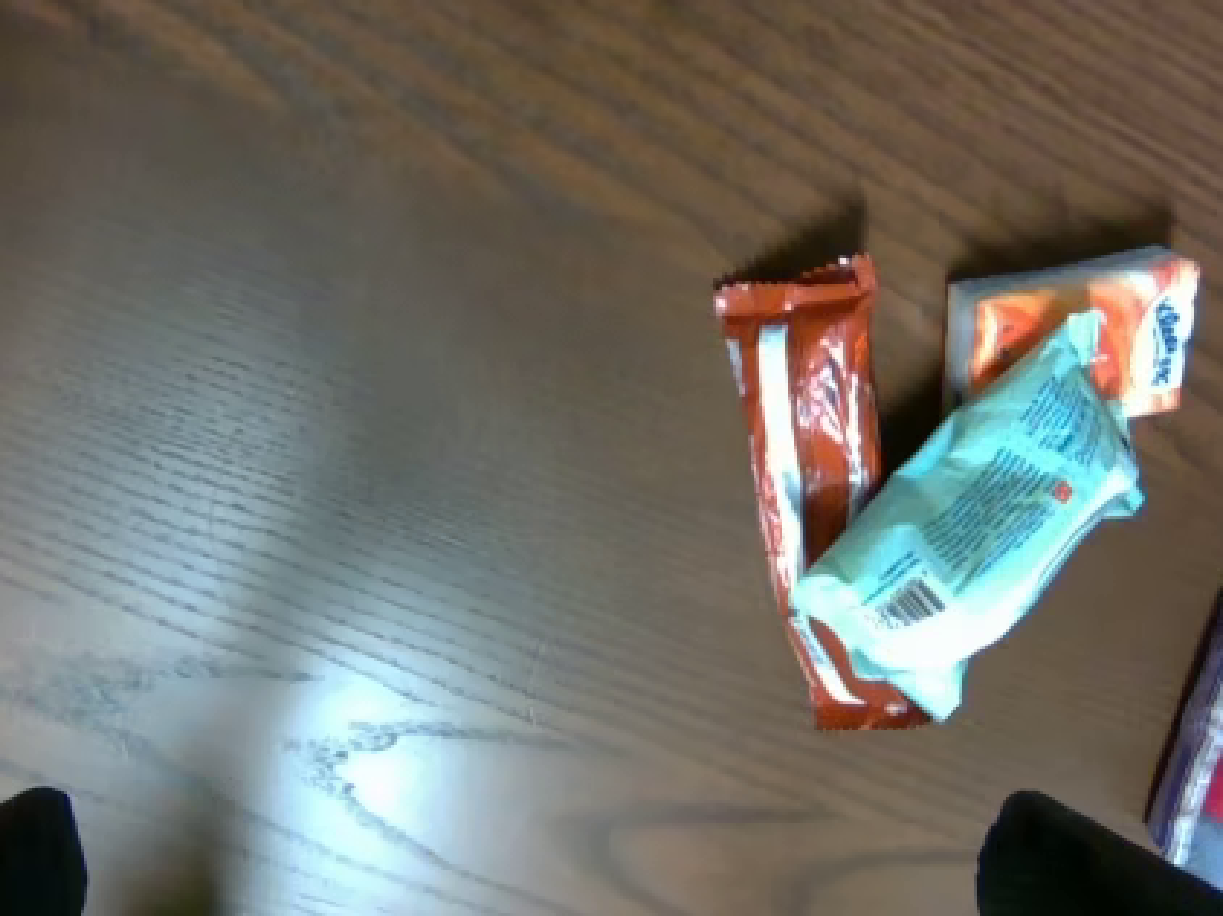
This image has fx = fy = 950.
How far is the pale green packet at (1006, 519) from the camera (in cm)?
29.1
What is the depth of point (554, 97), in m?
0.287
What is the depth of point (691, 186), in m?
0.300
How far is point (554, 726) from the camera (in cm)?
36.6
